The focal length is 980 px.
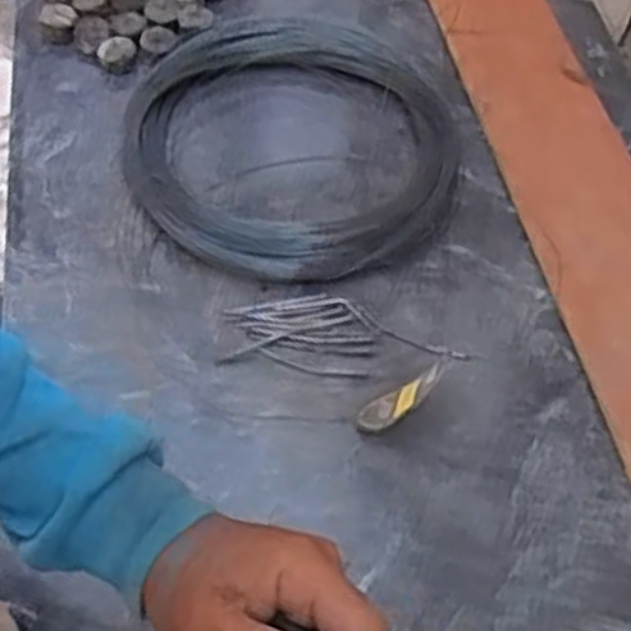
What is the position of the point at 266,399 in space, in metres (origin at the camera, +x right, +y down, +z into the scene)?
(-0.037, 0.063, 0.749)

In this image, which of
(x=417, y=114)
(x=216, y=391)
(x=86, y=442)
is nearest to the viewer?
(x=86, y=442)

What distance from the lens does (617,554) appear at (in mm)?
703

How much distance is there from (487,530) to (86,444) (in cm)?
35.3

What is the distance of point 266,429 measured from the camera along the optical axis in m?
0.74

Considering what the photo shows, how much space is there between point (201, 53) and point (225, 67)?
0.03 meters

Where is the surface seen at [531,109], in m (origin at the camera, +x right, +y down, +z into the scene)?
(0.208, -0.199, 0.928)

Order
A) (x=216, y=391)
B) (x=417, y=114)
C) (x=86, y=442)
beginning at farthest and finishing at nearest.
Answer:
1. (x=417, y=114)
2. (x=216, y=391)
3. (x=86, y=442)

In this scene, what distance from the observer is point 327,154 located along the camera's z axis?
893 millimetres

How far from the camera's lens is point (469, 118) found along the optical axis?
915mm

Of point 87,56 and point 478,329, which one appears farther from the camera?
point 87,56

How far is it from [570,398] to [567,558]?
125 millimetres

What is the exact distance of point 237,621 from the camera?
39.5 cm

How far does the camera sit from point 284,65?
0.93 m

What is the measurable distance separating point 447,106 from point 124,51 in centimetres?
31.1

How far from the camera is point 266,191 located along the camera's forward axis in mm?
857

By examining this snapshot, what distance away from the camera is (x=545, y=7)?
1.00m

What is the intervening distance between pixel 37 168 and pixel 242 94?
20.4 cm

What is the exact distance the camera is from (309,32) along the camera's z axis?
36.42 inches

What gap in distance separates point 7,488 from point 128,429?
59 millimetres

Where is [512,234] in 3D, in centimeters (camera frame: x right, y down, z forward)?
(17.0, -7.1, 84.5)
